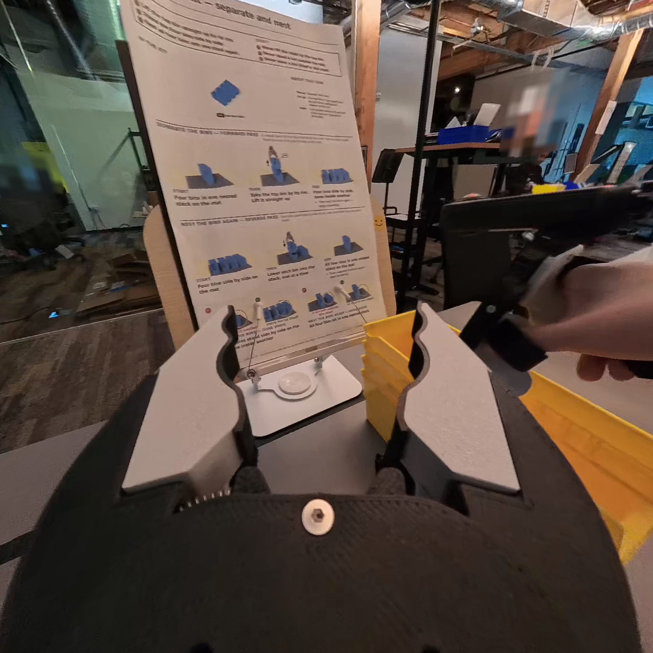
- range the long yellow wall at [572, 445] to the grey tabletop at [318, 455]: 297 mm.
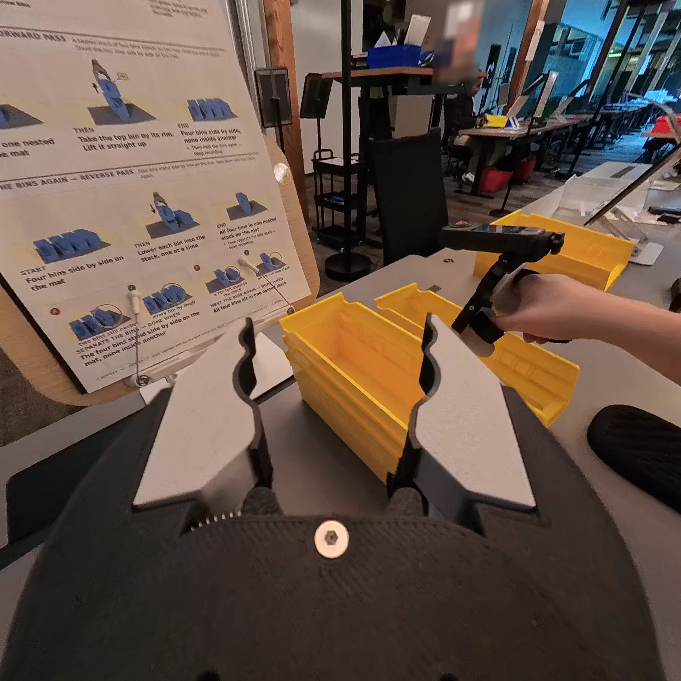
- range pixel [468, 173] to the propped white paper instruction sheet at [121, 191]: 4977 mm.
